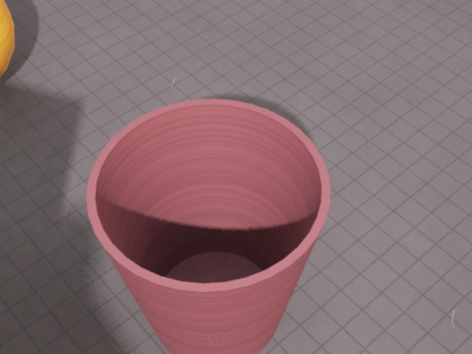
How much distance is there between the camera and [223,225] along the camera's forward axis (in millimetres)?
303

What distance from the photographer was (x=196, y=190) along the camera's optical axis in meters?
0.29

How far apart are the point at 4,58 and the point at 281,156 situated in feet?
0.63

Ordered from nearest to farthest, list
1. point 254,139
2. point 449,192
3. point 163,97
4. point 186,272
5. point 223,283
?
1. point 223,283
2. point 254,139
3. point 186,272
4. point 449,192
5. point 163,97

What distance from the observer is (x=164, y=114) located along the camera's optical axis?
25.5cm

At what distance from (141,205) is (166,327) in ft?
0.17

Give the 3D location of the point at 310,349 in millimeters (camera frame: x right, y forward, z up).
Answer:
(33, 289, -76)

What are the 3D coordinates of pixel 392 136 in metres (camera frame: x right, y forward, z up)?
(0.087, 0.367, 0.022)

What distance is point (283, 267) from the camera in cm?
21.1

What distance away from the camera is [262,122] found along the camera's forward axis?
0.26m

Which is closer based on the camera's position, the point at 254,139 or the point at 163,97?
the point at 254,139

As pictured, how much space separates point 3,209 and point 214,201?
0.12 meters

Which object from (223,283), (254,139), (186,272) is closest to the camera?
(223,283)

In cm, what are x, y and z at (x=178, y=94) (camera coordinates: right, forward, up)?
(-3.4, 38.9, 4.8)

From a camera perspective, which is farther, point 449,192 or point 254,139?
point 449,192

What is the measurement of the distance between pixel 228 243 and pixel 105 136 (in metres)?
0.10

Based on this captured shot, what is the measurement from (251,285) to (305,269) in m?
0.11

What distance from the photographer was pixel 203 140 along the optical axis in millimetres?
269

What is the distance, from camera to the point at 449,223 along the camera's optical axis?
331 mm

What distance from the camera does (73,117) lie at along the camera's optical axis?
0.38 meters

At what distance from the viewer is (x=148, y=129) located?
0.835ft

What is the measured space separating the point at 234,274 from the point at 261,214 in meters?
0.04

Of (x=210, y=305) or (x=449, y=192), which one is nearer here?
(x=210, y=305)
